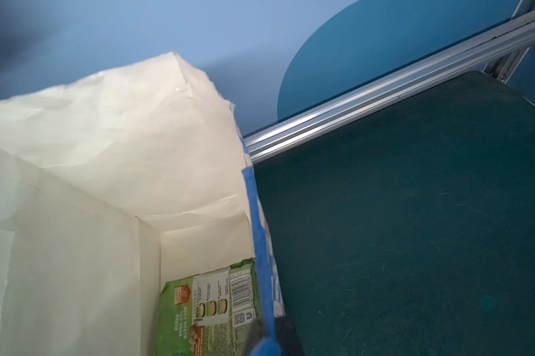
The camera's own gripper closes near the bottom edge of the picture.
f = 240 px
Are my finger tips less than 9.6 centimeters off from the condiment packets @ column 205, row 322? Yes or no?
no
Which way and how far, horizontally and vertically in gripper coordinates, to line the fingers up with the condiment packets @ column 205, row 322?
left 6.5 centimeters and down 14.6 centimeters
